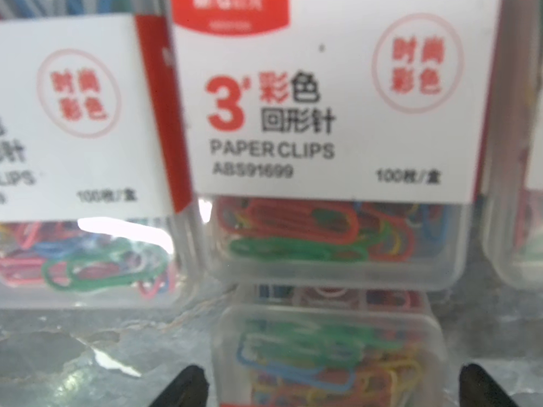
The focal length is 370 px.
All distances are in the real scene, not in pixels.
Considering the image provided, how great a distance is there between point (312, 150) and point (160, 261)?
1.49 inches

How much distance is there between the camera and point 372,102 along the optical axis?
0.054m

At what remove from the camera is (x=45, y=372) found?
0.136 metres

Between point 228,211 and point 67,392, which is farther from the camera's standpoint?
point 67,392

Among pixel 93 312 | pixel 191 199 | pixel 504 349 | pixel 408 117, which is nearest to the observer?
pixel 408 117

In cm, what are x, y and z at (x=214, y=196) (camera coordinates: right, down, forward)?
(-1.0, -0.2, 6.8)

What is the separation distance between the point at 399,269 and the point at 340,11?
0.144 feet

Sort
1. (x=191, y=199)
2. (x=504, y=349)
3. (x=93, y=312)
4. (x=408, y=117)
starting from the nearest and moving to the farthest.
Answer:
(x=408, y=117)
(x=191, y=199)
(x=504, y=349)
(x=93, y=312)

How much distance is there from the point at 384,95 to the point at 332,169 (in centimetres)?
1.4

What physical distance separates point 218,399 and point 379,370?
3.7cm

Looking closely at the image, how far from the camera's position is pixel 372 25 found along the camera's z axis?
1.95 inches

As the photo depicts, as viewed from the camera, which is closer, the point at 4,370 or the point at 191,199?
the point at 191,199

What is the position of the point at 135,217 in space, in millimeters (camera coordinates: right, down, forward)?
(-24, 2, 73)

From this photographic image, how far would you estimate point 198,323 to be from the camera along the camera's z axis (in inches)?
4.51

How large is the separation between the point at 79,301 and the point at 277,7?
2.74 inches

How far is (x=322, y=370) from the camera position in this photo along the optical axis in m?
0.081

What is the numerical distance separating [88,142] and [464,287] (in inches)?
3.52

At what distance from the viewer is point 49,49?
0.063 m

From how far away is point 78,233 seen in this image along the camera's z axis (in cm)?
7.7

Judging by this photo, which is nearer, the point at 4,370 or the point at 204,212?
the point at 204,212

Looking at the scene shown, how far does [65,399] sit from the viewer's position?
0.140m

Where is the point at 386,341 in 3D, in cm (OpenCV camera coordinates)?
(2.5, 2.7, 7.6)

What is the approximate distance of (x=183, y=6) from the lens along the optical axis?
0.055 meters
